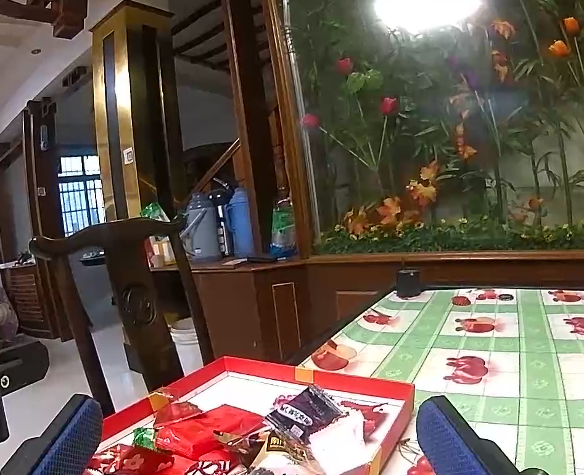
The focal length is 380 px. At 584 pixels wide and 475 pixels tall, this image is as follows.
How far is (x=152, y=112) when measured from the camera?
2.250 m

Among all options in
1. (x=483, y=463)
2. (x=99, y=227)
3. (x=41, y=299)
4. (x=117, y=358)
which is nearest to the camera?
(x=483, y=463)

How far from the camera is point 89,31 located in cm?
244.6

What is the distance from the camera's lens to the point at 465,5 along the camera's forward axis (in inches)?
50.86

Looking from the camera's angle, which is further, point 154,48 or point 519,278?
point 154,48

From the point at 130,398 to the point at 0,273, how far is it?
3.122 m

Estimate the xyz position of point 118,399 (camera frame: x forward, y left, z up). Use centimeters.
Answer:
(197.2, 104.8, -96.5)

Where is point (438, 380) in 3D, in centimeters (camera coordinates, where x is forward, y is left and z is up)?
(43.4, -19.0, -17.5)

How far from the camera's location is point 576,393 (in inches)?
12.81

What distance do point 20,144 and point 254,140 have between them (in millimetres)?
3421

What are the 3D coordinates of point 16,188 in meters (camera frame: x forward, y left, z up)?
(3.704, 3.293, 0.707)

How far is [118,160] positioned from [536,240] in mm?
2325

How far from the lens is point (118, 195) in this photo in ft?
7.402

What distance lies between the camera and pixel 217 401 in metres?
0.413

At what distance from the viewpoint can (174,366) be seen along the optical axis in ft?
2.591

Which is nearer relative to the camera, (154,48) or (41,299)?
(154,48)

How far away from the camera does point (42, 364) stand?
0.441ft

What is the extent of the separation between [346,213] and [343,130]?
37.8cm

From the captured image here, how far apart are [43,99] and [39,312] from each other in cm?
224.5

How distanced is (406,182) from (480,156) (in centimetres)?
34.0

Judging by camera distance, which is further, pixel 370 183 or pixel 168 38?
pixel 168 38

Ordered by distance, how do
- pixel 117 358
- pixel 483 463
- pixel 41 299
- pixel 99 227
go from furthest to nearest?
pixel 41 299
pixel 117 358
pixel 99 227
pixel 483 463

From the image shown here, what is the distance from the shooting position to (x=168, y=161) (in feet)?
7.667
